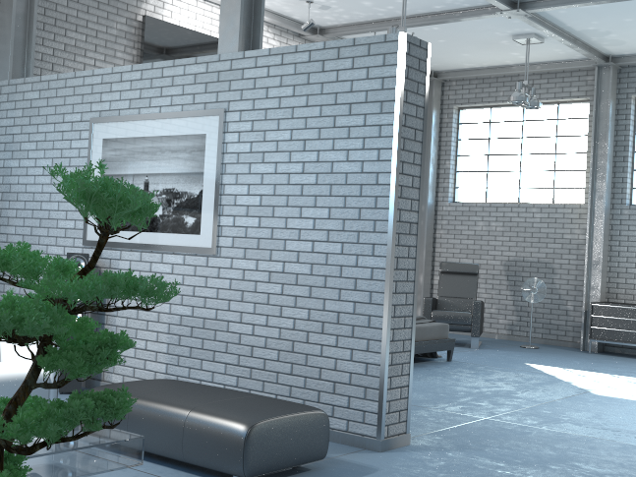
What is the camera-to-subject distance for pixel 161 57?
30.7ft

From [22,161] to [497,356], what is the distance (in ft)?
19.2

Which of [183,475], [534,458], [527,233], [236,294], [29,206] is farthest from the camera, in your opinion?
[527,233]

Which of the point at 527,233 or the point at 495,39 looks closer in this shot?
the point at 495,39

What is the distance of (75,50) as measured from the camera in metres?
8.73

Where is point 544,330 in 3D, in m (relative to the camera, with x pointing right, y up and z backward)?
(3.22, -1.32, -12.25)

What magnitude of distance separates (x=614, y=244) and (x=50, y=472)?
31.1 feet

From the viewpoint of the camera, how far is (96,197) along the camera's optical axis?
1.86 meters

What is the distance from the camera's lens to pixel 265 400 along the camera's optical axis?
4736 mm

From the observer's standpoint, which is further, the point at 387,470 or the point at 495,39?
the point at 495,39

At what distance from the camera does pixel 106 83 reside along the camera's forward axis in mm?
6939

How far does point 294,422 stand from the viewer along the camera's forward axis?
14.7 feet

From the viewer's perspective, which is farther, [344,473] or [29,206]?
[29,206]

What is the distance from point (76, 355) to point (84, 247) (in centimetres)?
534

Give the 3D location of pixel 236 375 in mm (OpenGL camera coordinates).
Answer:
(-546, -920, -5916)

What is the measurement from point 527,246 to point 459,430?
23.0ft

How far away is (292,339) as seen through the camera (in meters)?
5.62

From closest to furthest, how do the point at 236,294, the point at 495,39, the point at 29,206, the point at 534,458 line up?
1. the point at 534,458
2. the point at 236,294
3. the point at 29,206
4. the point at 495,39

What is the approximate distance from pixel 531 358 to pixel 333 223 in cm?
574

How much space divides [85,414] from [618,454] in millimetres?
4394

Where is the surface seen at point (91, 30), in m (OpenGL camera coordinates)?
(-2.25, 2.07, -8.86)

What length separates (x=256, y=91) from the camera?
5.92 m

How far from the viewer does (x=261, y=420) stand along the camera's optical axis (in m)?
4.31
